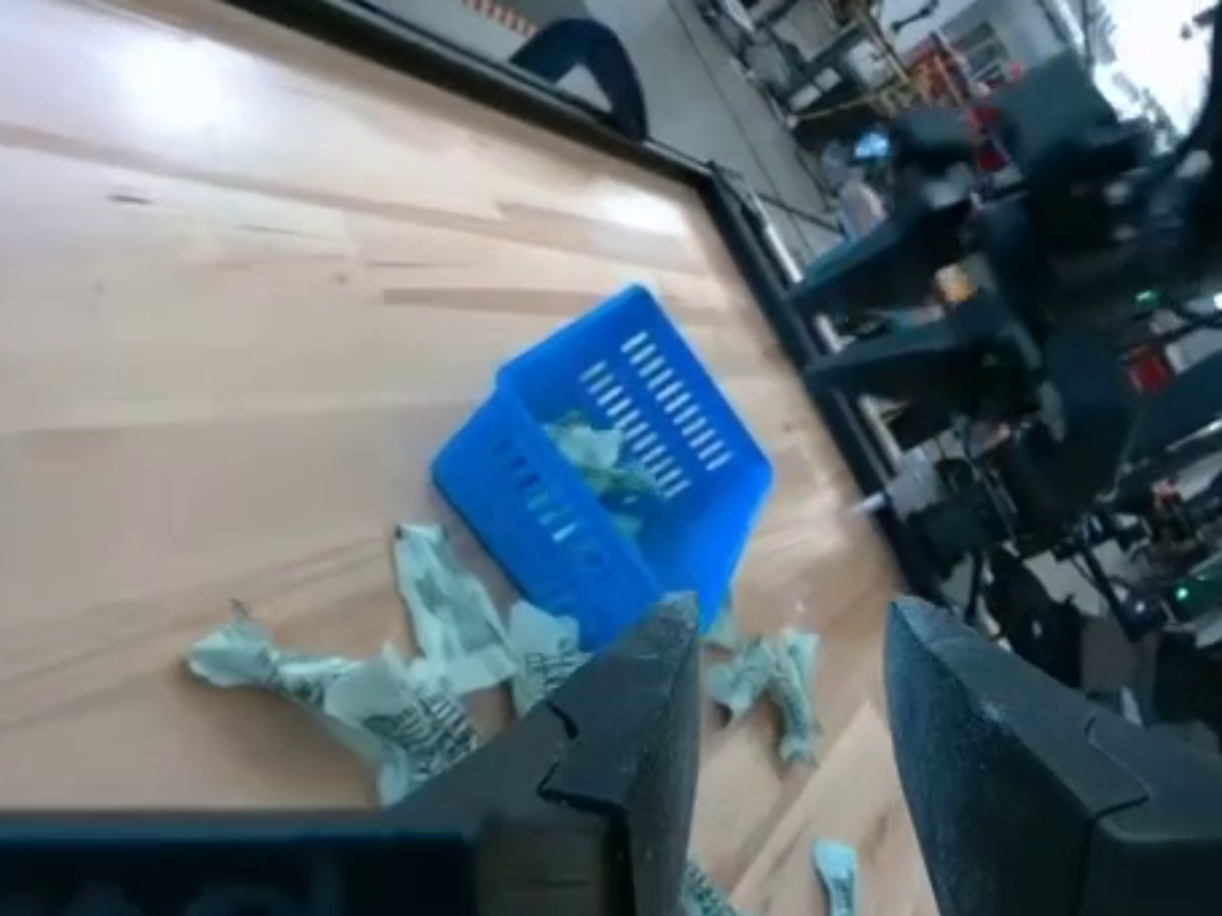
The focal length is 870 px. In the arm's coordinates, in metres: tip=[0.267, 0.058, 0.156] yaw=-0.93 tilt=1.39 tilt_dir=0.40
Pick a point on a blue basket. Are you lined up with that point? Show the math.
Blue basket: at (616, 372)
Going straight down, the gripper lands: below the image
Gap right in the image ≈ 0.061 m
Gap up in the image ≈ 0.293 m
Image right, in the arm's axes = (cos(yaw), sin(yaw)) = (cos(-0.93), sin(-0.93)) = (0.598, -0.802)
Image up, in the arm's axes = (-sin(yaw), cos(yaw)) = (0.802, 0.598)
Move = gap right × image right + gap up × image up = 0.061 × (0.598, -0.802) + 0.293 × (0.802, 0.598) = (0.271, 0.126) m
New position = tip + move = (0.267, 0.058) + (0.271, 0.126) = (0.538, 0.184) m
Distance to move = √(0.271² + 0.126²) = 0.299 m
Lined up (within 0.02 m)? 0.299 ≥ 0.02, so no
